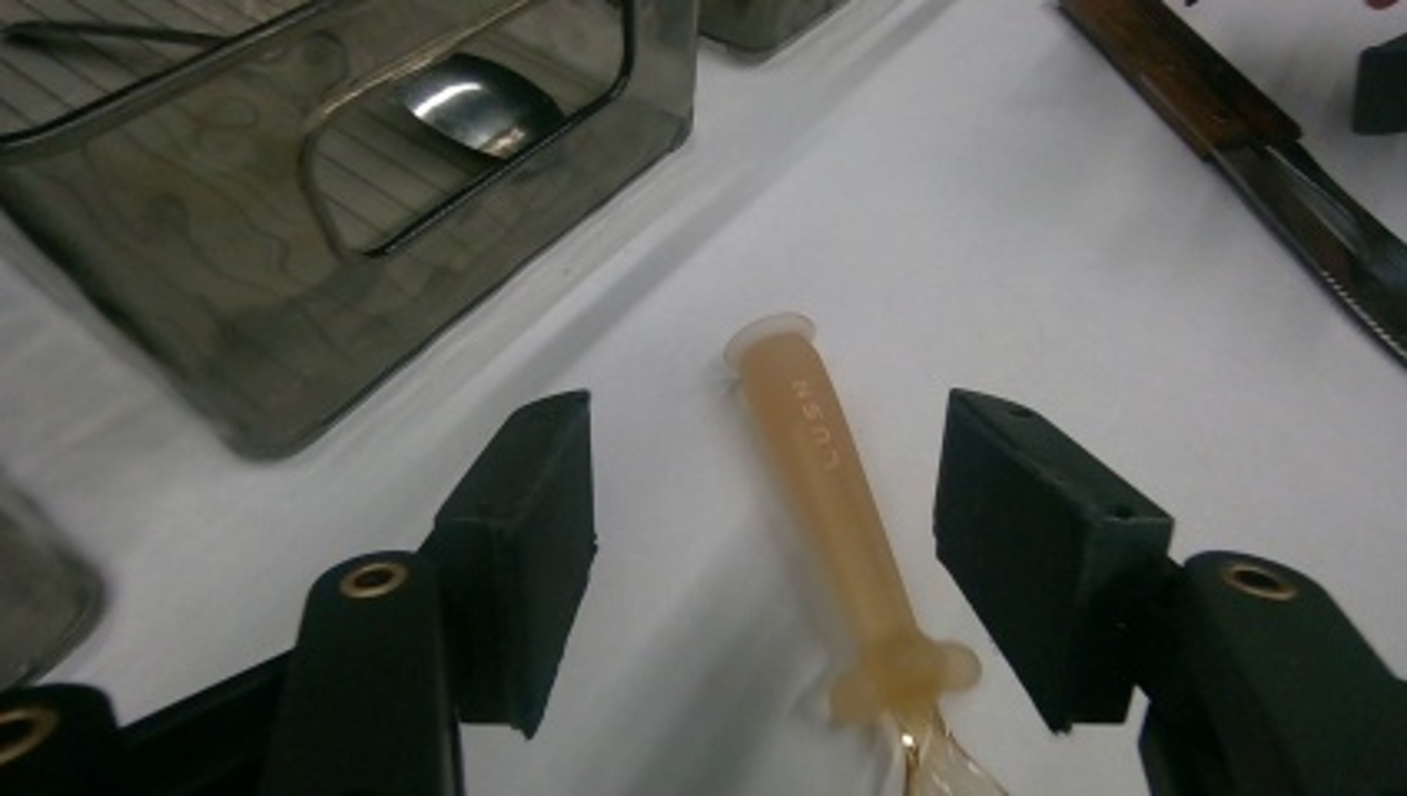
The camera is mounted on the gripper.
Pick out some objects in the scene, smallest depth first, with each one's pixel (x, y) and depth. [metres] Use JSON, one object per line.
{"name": "gray transparent plastic bin", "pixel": [257, 207], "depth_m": 0.113}
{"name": "orange translucent handle utensil", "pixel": [900, 674], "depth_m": 0.124}
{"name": "metal spoon", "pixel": [482, 104], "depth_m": 0.201}
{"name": "knife with wooden handle", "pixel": [1202, 97], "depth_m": 0.231}

